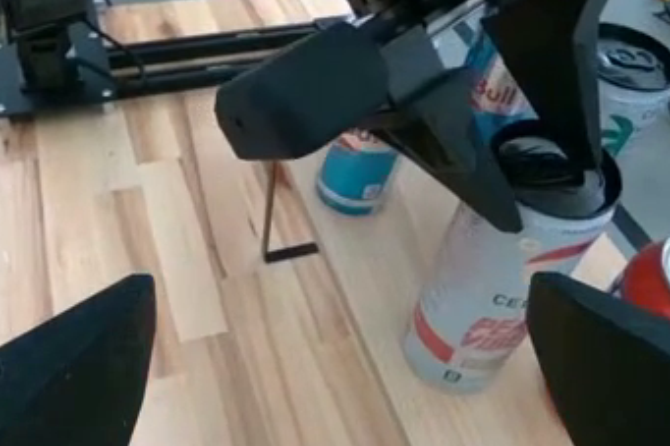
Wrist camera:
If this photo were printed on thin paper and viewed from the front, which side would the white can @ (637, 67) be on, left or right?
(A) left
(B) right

(B) right

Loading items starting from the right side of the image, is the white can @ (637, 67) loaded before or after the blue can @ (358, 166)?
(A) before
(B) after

(A) before

